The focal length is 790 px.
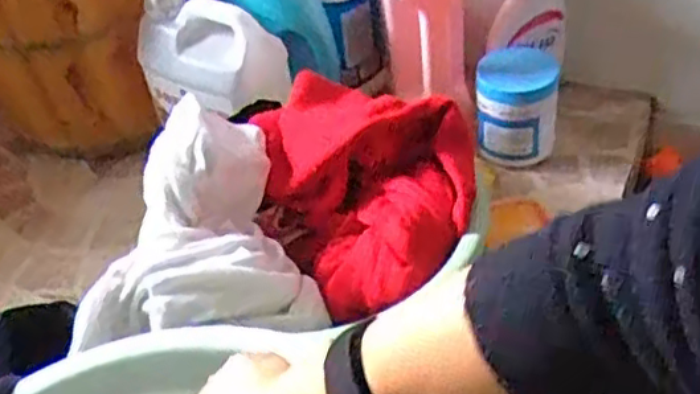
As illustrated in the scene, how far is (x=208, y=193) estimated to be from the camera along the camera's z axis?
70.8 cm

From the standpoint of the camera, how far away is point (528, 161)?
894 mm

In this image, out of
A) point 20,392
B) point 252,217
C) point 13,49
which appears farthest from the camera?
point 13,49

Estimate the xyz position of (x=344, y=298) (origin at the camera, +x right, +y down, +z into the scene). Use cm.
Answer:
(-0.5, 8.7, 67.9)

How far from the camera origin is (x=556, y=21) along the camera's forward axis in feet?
3.027

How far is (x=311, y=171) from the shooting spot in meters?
0.732

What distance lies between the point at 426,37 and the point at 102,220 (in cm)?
42.1

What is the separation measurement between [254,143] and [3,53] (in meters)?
0.332

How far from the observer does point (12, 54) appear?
2.864ft

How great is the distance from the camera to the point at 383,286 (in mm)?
658

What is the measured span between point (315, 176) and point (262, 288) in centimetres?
13.1

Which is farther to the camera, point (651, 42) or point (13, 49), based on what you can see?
point (651, 42)

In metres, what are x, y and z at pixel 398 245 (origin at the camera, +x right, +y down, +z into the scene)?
(0.041, 0.040, 0.655)

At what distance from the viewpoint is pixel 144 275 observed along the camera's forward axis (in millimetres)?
623

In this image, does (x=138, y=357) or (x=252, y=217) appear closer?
(x=138, y=357)

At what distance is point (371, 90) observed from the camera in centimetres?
96.6

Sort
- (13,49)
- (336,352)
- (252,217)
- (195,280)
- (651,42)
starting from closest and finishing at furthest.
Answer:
(336,352) → (195,280) → (252,217) → (13,49) → (651,42)

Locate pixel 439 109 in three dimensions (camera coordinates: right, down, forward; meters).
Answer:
(0.078, -0.077, 0.683)

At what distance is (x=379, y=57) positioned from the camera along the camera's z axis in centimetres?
99.3

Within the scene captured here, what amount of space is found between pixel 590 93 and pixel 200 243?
57.3cm

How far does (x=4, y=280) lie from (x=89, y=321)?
0.282m

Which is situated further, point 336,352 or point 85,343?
point 85,343

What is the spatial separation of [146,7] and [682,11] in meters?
0.623
